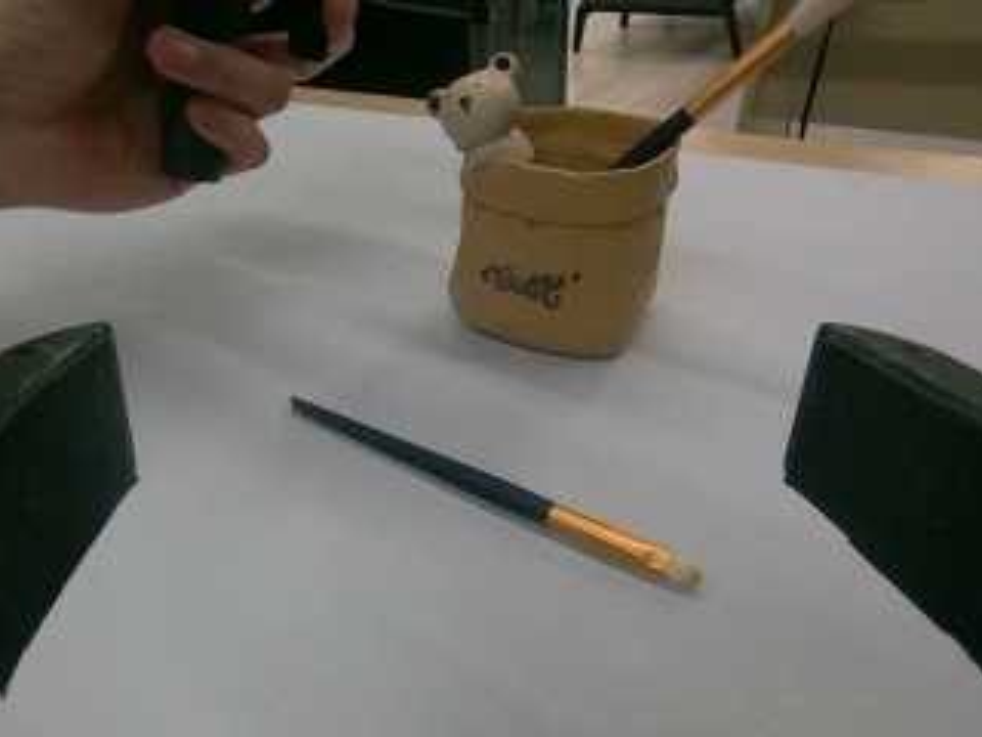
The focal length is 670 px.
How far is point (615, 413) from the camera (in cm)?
23.6
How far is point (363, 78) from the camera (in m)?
1.54
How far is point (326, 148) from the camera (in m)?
0.49
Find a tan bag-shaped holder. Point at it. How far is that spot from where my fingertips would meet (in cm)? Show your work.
Where the fingertips would meet: pixel (474, 407), depth ~ 11.2 cm
Tan bag-shaped holder: pixel (560, 228), depth ~ 23.1 cm
Forward = object depth - fingertip depth = 23.1 - 11.2 = 11.9 cm
Right of the fingertips ~ 3.9 cm
Down from the fingertips ~ -5.5 cm
Distance = sqrt(forward**2 + right**2 + down**2) = sqrt(11.9**2 + 3.9**2 + (-5.5)**2) = 13.7 cm
